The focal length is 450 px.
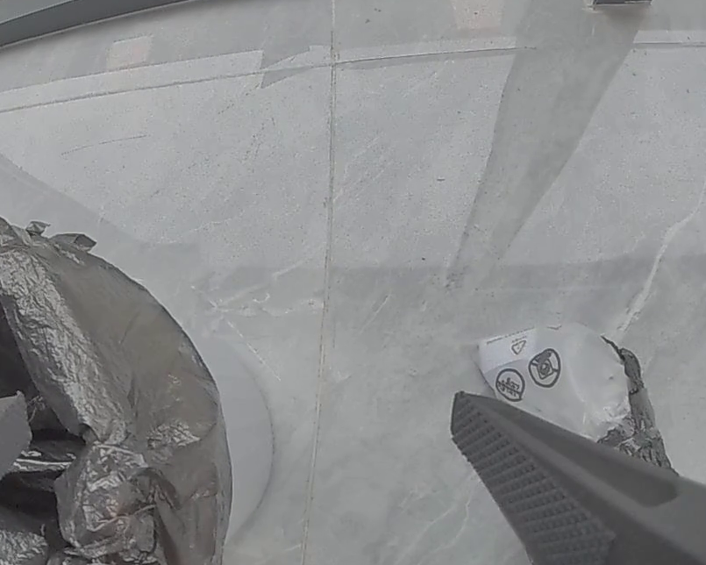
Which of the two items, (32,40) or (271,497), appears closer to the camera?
(271,497)

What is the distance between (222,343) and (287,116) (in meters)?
0.21

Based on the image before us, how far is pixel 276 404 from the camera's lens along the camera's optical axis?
0.36 m

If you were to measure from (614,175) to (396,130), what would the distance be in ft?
0.61

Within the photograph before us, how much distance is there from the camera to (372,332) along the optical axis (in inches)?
14.36

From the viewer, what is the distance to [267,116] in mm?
404

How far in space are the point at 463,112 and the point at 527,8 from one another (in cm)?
13.7

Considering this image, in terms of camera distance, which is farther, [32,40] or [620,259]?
[32,40]

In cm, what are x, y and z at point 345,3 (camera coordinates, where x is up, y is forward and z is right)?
(28.1, 41.7, 0.4)

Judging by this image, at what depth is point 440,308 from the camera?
362mm

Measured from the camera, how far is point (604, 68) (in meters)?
0.38

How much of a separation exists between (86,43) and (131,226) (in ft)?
0.93

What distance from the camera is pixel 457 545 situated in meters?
0.33

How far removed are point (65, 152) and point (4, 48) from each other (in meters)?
0.28

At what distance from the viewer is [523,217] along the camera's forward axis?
0.36m

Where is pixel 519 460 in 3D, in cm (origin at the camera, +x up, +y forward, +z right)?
(-3.3, 8.5, 3.1)

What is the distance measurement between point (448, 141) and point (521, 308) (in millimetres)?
146

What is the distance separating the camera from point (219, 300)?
1.236 feet

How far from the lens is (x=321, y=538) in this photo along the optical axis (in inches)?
13.32

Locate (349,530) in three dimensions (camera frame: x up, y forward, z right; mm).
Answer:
(-186, 339, 4)
